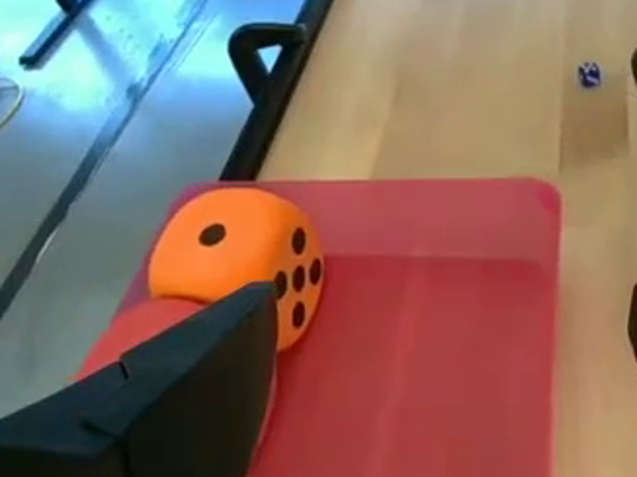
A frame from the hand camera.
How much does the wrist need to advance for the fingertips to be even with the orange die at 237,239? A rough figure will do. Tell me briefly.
The orange die at 237,239: 239 millimetres.
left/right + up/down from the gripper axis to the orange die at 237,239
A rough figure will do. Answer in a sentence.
You'd move 98 millimetres to the left and 90 millimetres down.
